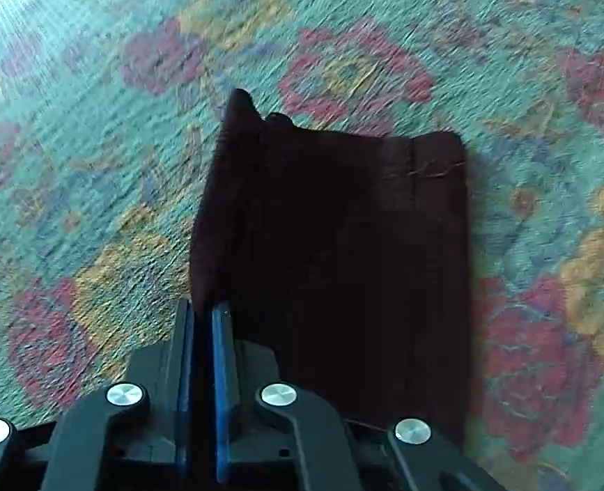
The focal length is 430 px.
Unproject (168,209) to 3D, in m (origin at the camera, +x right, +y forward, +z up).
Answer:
(-0.055, 0.172, 0.015)

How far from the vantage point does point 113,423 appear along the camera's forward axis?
68 mm

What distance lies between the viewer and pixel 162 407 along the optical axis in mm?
79

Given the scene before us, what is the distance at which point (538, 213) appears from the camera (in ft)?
0.465

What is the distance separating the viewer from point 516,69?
16.4 cm

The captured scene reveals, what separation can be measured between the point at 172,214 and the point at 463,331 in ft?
0.397

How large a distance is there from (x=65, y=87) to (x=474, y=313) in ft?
0.822

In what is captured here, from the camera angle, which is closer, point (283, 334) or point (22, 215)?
point (283, 334)

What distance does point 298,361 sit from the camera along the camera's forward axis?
0.139m

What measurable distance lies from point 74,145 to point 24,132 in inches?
2.11

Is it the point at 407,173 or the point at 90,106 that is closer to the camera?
the point at 407,173

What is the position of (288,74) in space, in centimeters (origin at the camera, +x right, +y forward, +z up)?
(-0.4, 18.7, 7.8)

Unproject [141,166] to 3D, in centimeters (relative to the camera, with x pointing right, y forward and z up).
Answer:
(-7.2, 18.4, 3.6)

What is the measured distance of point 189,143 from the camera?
18.3 cm

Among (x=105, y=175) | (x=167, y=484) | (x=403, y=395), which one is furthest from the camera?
(x=105, y=175)

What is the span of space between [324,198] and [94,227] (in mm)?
103

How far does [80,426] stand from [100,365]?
98 millimetres

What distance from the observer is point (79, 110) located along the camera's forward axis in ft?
0.692

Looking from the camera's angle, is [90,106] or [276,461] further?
[90,106]

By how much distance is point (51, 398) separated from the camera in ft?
0.490

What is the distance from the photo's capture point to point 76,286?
0.550 ft

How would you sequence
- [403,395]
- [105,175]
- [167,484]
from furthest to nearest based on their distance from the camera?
[105,175] → [403,395] → [167,484]
